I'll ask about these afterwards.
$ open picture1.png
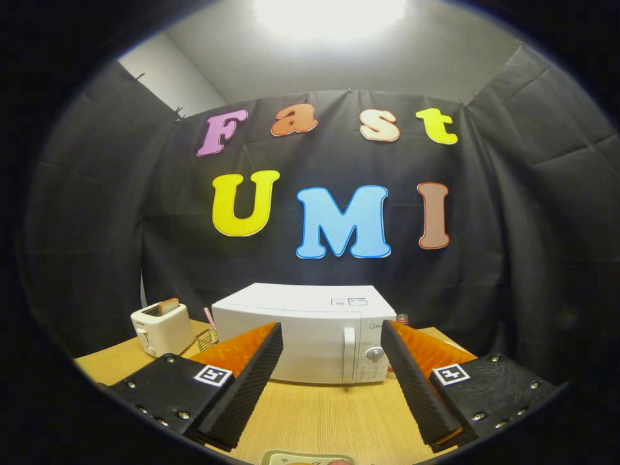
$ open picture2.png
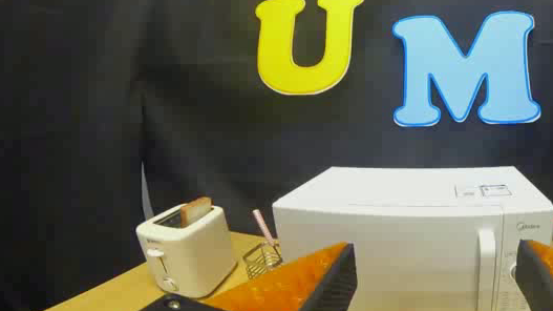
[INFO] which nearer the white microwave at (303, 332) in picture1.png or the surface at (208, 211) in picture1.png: the white microwave at (303, 332) in picture1.png
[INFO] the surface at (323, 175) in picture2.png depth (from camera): 665 mm
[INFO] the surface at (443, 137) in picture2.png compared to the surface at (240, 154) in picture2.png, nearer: the surface at (443, 137) in picture2.png
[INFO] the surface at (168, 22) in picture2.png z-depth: 1043 mm
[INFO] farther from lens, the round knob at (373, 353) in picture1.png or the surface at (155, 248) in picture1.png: the surface at (155, 248) in picture1.png
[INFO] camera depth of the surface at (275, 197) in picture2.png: 939 mm
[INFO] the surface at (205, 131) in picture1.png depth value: 924 mm
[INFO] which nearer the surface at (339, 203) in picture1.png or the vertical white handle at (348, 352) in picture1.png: the vertical white handle at (348, 352) in picture1.png
